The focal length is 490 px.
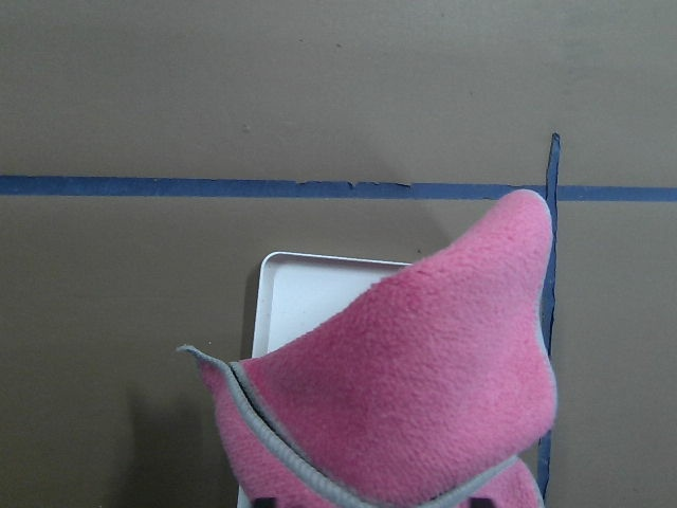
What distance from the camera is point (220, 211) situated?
0.274m

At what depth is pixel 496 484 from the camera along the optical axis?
16.7 centimetres

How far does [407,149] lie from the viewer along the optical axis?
29.8 centimetres

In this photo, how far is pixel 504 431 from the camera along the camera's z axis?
0.157 m

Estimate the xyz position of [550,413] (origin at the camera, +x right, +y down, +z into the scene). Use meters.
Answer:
(0.073, 0.054, 0.169)

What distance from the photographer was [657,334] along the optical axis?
13.98 inches

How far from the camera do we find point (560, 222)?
12.90 inches

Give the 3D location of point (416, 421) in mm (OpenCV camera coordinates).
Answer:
(23, 50, 149)

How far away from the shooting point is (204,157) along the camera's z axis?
0.270 meters

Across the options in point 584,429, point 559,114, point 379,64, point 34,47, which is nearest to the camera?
point 34,47

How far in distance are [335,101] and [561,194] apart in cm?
16.2

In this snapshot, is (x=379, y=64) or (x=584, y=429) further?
(x=584, y=429)

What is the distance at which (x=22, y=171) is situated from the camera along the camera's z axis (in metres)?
0.248

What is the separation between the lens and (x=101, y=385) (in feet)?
0.872

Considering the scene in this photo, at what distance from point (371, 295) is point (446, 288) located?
0.023 m

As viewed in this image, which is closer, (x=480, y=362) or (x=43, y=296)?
(x=480, y=362)

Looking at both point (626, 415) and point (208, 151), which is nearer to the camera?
point (208, 151)

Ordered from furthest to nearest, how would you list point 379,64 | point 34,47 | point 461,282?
point 379,64 > point 34,47 > point 461,282

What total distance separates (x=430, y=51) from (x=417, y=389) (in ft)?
0.730

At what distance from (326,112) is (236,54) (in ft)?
0.190

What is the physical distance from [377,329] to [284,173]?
0.153m

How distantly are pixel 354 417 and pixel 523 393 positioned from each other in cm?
5.7

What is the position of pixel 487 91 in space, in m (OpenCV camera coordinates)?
(0.092, -0.103, 0.307)
